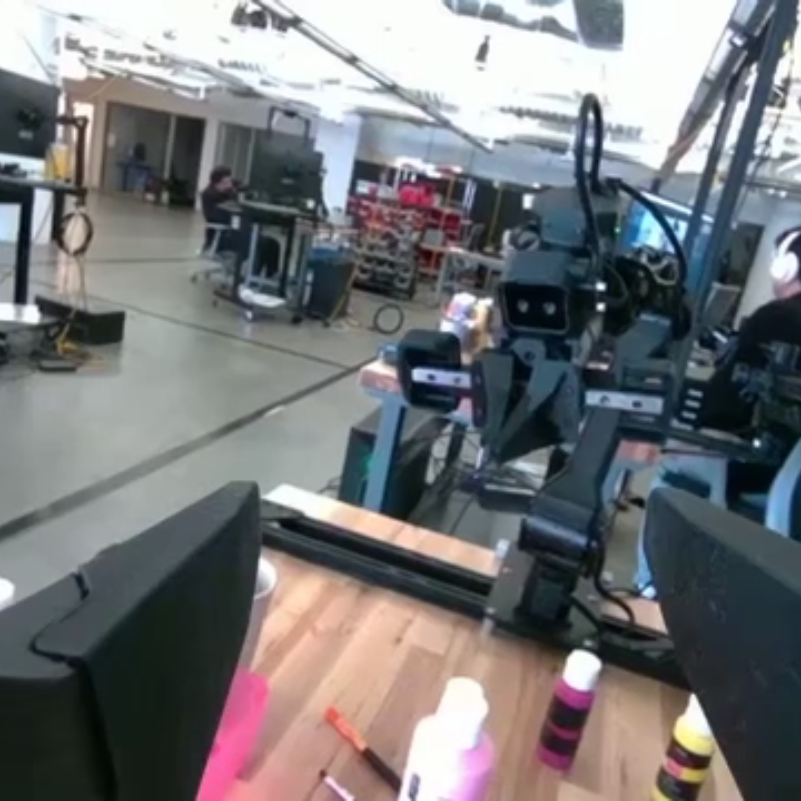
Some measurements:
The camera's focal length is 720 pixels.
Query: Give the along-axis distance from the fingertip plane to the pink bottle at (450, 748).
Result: 8.9 in.
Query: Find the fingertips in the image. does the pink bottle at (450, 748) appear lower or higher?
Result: Lower.
